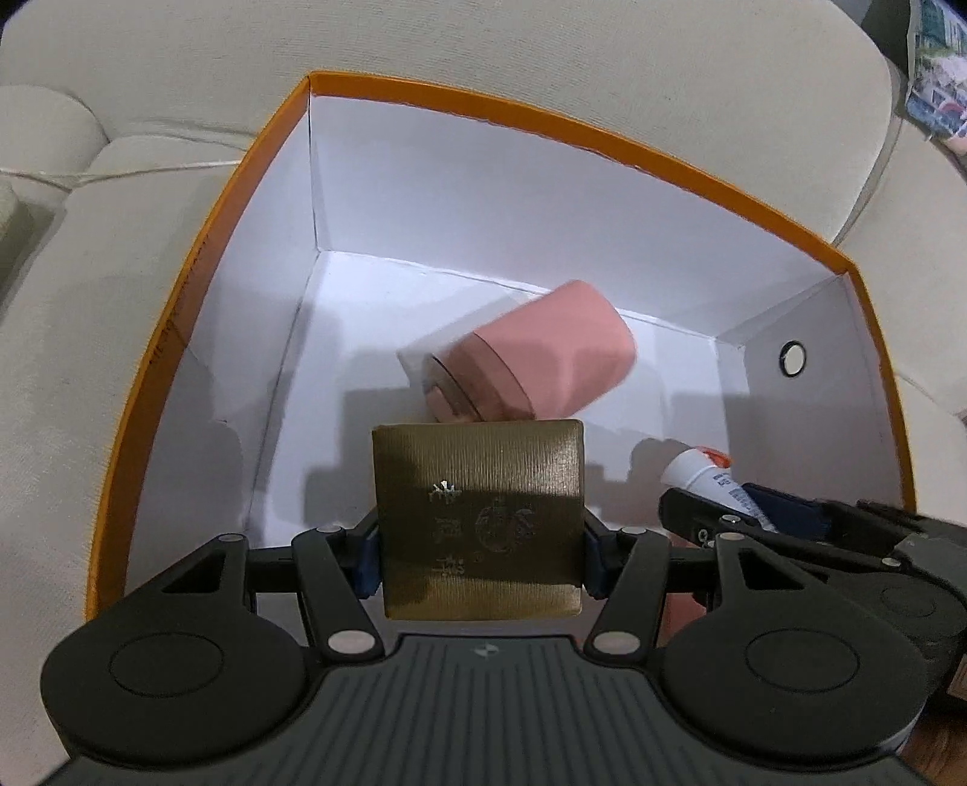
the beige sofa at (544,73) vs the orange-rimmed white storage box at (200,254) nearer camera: the orange-rimmed white storage box
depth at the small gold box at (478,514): 12.8 centimetres
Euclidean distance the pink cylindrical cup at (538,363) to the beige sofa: 25.0 centimetres
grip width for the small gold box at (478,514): 6.0 centimetres
